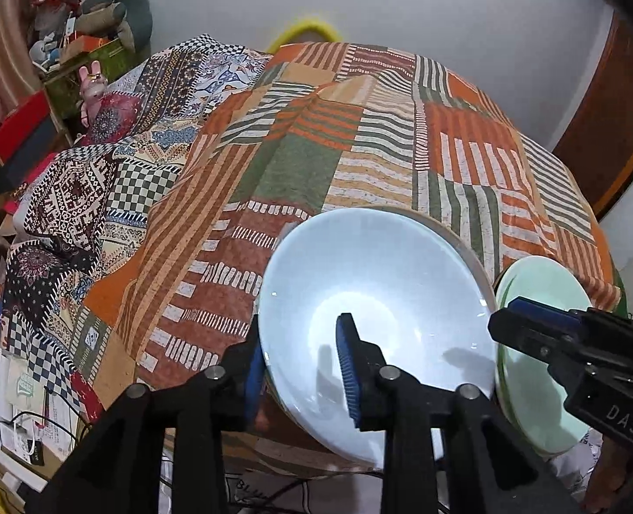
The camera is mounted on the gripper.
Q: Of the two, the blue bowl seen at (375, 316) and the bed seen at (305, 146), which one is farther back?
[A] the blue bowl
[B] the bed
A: [B] the bed
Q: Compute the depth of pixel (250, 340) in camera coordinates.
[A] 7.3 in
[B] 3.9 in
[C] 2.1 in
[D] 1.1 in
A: [B] 3.9 in
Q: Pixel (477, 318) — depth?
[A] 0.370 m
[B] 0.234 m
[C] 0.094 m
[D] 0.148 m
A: [D] 0.148 m
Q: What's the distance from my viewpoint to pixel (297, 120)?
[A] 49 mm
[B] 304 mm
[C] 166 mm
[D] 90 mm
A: [B] 304 mm
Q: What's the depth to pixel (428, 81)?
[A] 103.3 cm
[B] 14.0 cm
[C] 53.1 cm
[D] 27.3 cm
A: [C] 53.1 cm
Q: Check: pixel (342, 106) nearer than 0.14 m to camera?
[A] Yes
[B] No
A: [B] No
